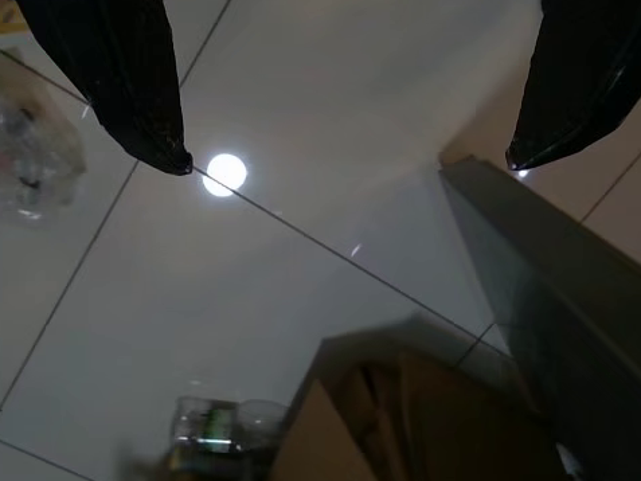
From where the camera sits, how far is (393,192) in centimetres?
80.8

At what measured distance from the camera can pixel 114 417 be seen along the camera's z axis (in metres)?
0.885

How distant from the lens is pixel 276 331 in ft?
2.873

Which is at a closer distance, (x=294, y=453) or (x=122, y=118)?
(x=122, y=118)

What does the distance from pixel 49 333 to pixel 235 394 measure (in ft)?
1.000

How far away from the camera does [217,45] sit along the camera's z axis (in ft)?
2.249

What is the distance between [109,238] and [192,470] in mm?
392

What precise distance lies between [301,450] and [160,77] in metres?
0.800

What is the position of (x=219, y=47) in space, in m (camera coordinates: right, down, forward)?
(-0.130, -0.249, 0.687)

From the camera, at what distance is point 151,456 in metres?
0.908

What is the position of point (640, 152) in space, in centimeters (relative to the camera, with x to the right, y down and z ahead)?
(47.8, -13.2, 82.0)

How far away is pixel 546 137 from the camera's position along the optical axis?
0.098 meters

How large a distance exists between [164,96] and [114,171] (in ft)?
2.271

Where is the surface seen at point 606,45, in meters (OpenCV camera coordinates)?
(0.042, -0.029, 0.079)

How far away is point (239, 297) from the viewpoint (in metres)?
0.851

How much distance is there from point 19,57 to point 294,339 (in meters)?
0.561

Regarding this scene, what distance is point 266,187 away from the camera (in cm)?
77.7

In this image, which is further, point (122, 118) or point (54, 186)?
point (54, 186)

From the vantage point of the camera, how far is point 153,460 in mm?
910

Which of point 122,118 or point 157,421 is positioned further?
point 157,421

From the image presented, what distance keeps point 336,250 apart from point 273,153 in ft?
0.599
